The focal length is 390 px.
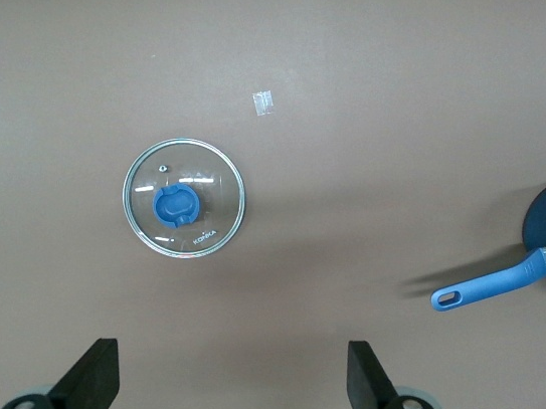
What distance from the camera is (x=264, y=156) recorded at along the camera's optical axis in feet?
1.77

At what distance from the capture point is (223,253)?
567mm

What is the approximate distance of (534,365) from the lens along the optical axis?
61.0 cm

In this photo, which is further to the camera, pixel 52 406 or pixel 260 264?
pixel 260 264

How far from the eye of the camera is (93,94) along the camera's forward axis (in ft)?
1.69

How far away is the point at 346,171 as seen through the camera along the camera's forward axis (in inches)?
21.52

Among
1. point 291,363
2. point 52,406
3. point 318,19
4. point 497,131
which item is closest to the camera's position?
point 52,406

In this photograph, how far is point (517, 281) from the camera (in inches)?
19.32

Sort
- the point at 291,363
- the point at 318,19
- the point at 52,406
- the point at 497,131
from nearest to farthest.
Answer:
1. the point at 52,406
2. the point at 318,19
3. the point at 497,131
4. the point at 291,363

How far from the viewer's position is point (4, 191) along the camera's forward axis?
0.54 meters

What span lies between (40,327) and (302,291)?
40.4 centimetres

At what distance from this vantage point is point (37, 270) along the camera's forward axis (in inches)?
22.22

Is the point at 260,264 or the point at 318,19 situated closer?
the point at 318,19

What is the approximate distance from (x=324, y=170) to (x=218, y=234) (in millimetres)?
175

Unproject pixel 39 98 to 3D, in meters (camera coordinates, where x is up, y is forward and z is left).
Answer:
(0.144, 0.514, 0.317)

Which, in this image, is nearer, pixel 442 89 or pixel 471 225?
pixel 442 89

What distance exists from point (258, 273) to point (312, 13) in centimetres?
36.4

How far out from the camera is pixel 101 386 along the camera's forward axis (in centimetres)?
13.3

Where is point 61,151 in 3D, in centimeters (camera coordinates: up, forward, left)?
(7.4, 52.9, 29.4)

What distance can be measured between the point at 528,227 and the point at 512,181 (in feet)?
0.23

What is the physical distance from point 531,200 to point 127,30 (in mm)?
605

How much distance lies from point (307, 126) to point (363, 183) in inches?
4.44

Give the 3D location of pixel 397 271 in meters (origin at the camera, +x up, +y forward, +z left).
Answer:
(-0.099, 0.579, -0.183)
